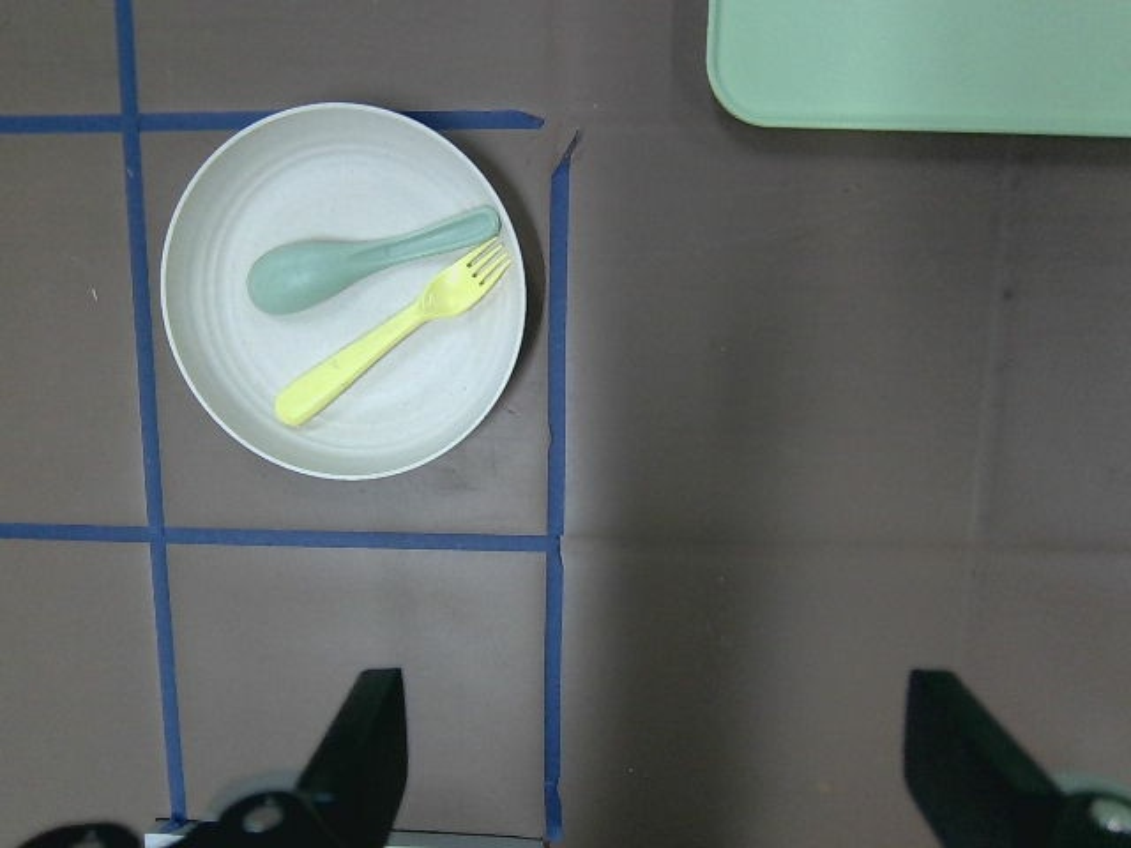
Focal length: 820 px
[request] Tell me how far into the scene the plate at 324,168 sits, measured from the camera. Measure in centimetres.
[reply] 45.3 centimetres
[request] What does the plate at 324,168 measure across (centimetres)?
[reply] 20.0 centimetres
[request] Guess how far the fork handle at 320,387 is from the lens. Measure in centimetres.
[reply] 46.2 centimetres
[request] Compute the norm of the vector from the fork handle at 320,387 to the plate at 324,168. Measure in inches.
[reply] 4.8 inches
